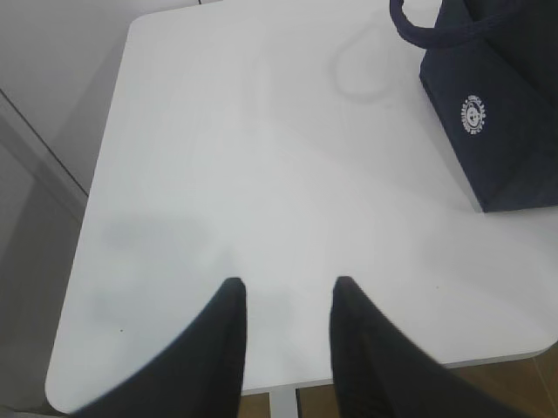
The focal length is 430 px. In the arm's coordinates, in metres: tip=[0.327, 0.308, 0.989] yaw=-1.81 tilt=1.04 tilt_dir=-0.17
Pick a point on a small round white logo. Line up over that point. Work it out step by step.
Small round white logo: at (472, 114)
Spot straight below the gripper: below the picture
Gap right in the picture ~ 0.153 m
Gap up in the picture ~ 0.251 m
Picture right, in the arm's axes = (cos(yaw), sin(yaw)) = (cos(-1.81), sin(-1.81)) = (-0.237, -0.972)
Picture up, in the arm's axes = (-sin(yaw), cos(yaw)) = (0.972, -0.237)
Move = gap right * picture right + gap up * picture up = 0.153 * (-0.237, -0.972) + 0.251 * (0.972, -0.237) = (0.208, -0.208) m
Goal = tip + move = (0.327, 0.308) + (0.208, -0.208) = (0.535, 0.100) m
Length of the move = sqrt(0.208**2 + (-0.208)**2) = 0.294 m
Lined up to begin with (within 0.02 m)? 0.294 >= 0.02, so no
